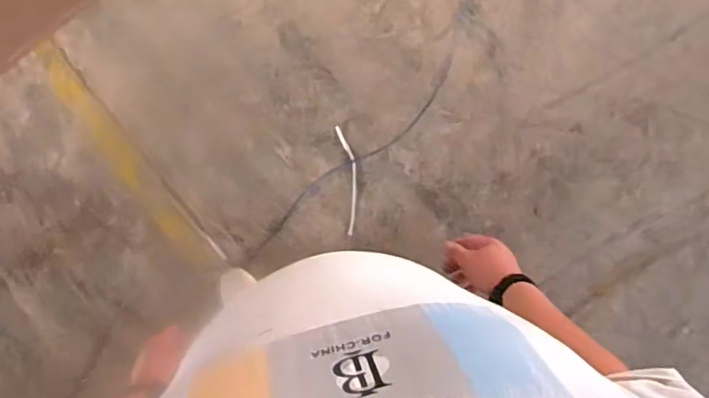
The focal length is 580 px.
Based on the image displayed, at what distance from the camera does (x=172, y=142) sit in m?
1.630

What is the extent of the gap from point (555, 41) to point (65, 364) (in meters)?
1.665

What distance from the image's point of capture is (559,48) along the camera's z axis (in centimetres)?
167.8

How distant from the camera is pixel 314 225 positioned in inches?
62.51

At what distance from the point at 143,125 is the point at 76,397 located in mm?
773

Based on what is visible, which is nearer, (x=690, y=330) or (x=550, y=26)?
(x=690, y=330)

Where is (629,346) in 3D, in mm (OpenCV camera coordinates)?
(718, 385, 1531)

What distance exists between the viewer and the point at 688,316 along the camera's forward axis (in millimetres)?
1557

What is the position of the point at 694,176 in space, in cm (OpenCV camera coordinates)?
(94.8, -6.4, 162.1)

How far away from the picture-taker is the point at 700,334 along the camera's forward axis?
1.544m

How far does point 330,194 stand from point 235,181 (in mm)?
262

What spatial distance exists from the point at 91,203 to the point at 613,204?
4.805 ft

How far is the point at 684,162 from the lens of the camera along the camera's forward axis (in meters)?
1.622

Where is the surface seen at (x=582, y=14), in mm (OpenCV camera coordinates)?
(699, -565, 1759)

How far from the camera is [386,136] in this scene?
164.6cm

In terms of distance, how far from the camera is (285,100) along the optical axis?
1.641 metres

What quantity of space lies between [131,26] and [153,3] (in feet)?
0.303

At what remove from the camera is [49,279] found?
1.595m

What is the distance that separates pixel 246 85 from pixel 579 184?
3.197ft
